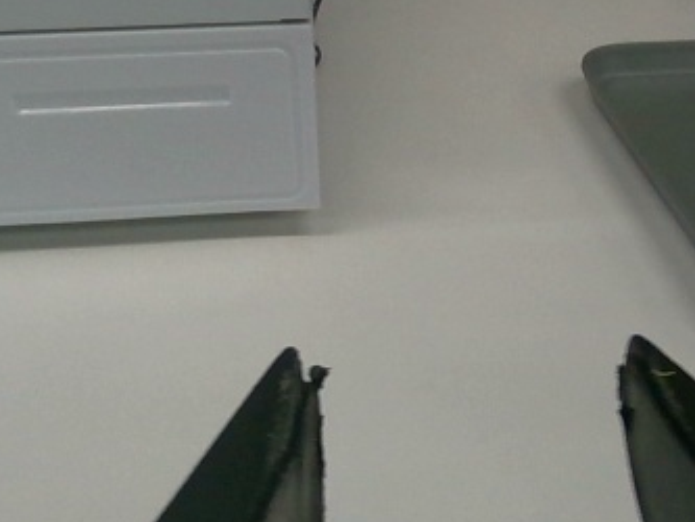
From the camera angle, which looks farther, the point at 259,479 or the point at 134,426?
the point at 134,426

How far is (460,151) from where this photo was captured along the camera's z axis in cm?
42.2

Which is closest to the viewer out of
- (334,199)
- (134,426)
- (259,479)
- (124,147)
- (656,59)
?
(259,479)

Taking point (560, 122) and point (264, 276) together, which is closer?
point (264, 276)

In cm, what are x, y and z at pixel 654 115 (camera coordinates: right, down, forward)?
(16.3, -7.8, 43.8)

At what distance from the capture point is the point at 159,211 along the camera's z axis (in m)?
0.343

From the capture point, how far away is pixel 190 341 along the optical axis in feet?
1.013

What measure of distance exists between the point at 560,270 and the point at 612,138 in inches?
4.94

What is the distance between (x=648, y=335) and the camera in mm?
303

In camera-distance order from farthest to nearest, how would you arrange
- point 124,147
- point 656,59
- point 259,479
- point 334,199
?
point 656,59 → point 334,199 → point 124,147 → point 259,479

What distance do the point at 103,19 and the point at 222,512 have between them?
25.6cm

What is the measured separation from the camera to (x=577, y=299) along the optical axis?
1.056 feet

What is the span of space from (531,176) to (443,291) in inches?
3.94

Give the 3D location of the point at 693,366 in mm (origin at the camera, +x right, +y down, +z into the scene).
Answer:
(119, 36, 289)

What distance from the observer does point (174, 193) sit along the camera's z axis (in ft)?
1.109

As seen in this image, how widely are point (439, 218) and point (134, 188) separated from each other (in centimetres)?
12.9

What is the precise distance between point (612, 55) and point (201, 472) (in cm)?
44.8

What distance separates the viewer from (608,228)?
36.1cm

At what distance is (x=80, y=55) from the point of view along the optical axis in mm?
303

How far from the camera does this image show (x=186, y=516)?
75 millimetres

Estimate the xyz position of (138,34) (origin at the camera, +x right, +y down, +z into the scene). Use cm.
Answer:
(-7.5, -8.2, 29.9)

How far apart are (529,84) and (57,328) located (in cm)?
30.1
